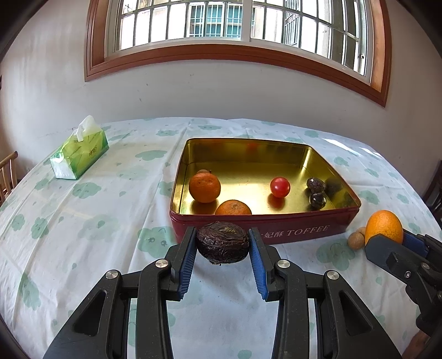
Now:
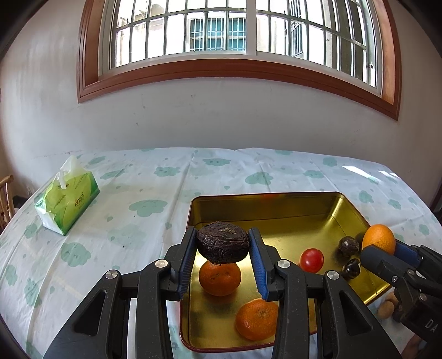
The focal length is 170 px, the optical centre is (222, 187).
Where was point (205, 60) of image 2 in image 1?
[204, 45]
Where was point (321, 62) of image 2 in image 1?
[312, 50]
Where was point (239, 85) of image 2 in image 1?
[233, 67]
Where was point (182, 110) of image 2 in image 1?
[181, 87]
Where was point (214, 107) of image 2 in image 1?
[210, 85]
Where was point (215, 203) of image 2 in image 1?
[205, 145]
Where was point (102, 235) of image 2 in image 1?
[112, 174]
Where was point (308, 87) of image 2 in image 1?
[295, 70]
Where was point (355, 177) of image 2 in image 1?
[334, 147]
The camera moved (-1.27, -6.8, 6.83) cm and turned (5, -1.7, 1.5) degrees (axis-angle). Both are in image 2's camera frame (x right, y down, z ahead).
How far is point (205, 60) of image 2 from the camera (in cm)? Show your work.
Match in image 1: (204, 45)
Lens distortion: too large to triangulate
Depth ≈ 44.2 cm
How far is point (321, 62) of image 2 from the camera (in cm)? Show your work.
Match in image 1: (312, 50)
Lens distortion: too large to triangulate
Depth ≈ 56.1 cm
